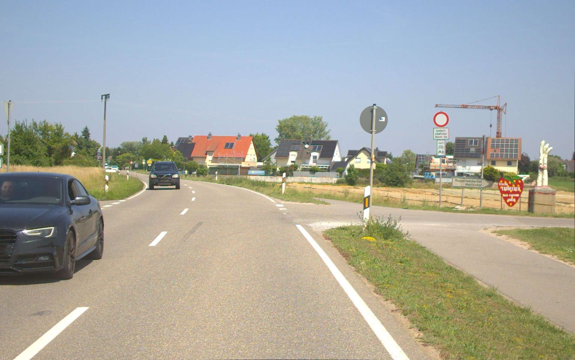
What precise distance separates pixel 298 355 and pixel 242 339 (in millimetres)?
858

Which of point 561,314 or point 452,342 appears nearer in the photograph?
point 452,342

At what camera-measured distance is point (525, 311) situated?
1175 cm

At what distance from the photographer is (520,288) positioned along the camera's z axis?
14.8 metres

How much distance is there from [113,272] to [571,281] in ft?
23.5

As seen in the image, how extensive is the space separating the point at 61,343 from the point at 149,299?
2.87 metres

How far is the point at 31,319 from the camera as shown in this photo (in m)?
9.96

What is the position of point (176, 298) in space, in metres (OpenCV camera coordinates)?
(-1.23, 1.37, 11.53)

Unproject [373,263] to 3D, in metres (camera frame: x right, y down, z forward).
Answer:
(1.29, 1.26, 14.93)

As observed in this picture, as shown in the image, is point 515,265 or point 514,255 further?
point 514,255

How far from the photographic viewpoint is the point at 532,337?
31.9 feet

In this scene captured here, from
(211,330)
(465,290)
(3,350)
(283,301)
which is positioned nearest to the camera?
(3,350)

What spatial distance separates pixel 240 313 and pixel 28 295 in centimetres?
281

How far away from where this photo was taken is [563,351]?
9041mm

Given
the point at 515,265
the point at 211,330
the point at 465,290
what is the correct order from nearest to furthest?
the point at 211,330 < the point at 465,290 < the point at 515,265

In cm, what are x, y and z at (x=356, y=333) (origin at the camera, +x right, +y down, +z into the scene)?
(64, 141, 929)

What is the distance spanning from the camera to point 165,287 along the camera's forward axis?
12.7 metres

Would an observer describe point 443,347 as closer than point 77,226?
Yes

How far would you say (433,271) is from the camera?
50.2ft

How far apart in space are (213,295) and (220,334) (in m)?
2.69

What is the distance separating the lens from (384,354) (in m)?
8.21

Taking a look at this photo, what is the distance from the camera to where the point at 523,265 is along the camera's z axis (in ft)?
59.6

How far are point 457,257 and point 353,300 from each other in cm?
789
